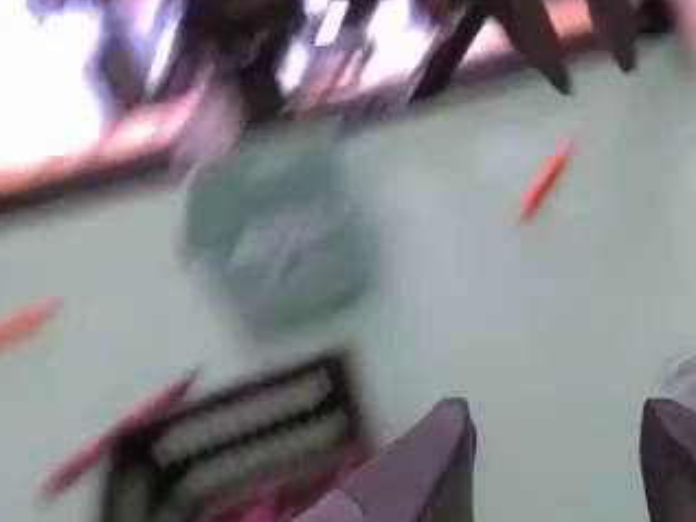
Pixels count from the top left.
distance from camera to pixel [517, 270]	43 centimetres
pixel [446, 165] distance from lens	56 centimetres
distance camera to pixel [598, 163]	50 centimetres
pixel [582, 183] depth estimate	49 centimetres
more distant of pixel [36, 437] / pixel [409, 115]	Pixel [409, 115]
